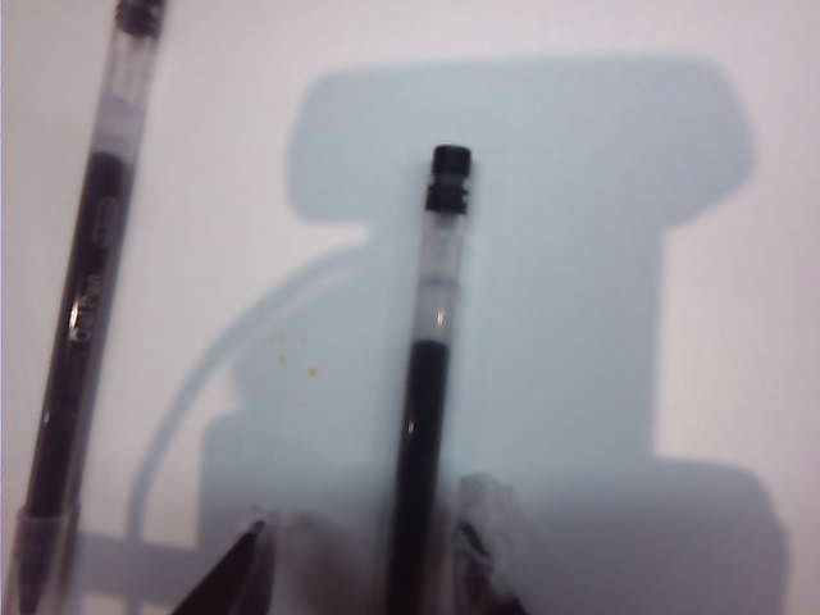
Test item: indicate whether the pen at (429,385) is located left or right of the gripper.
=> right
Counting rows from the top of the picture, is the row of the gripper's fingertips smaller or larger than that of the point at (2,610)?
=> smaller
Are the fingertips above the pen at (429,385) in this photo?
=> no
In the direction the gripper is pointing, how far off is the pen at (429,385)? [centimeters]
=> 2.3 cm
